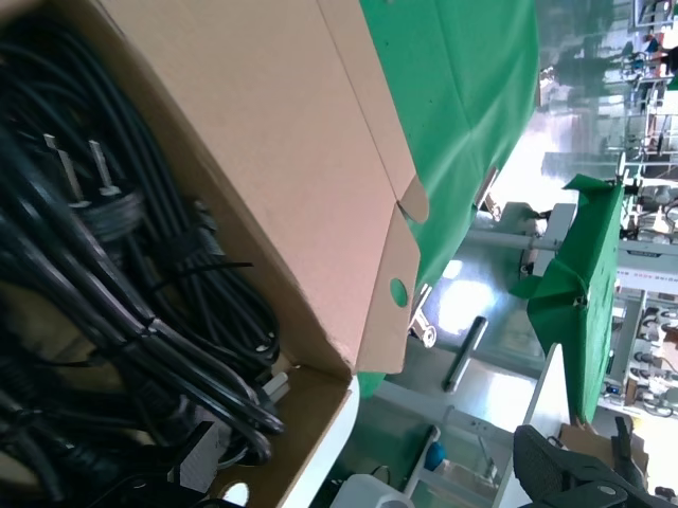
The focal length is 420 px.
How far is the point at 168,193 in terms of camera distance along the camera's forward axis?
0.584 feet

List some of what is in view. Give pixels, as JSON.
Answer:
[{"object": "black cables", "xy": [126, 318]}]

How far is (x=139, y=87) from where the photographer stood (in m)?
0.153

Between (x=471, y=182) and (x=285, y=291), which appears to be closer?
(x=285, y=291)

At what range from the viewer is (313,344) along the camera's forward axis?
0.830 feet

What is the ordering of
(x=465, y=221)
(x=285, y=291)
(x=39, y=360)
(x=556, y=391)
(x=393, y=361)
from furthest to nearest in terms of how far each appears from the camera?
(x=556, y=391)
(x=465, y=221)
(x=393, y=361)
(x=285, y=291)
(x=39, y=360)

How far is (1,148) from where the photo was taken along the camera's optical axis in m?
0.114

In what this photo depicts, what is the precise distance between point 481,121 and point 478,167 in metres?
0.057

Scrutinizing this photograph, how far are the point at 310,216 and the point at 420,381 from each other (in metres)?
2.120

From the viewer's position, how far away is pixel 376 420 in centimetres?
186.0

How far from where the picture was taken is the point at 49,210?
0.400ft

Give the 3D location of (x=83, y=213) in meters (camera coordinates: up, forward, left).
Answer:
(0.014, 0.130, 0.081)

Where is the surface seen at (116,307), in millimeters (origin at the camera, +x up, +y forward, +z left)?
(-18, 148, 81)

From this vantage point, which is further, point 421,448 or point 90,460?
point 421,448

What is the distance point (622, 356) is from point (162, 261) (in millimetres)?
4636

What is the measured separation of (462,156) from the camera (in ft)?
1.594

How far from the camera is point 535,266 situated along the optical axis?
281.7 cm

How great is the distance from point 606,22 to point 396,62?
5.581 meters
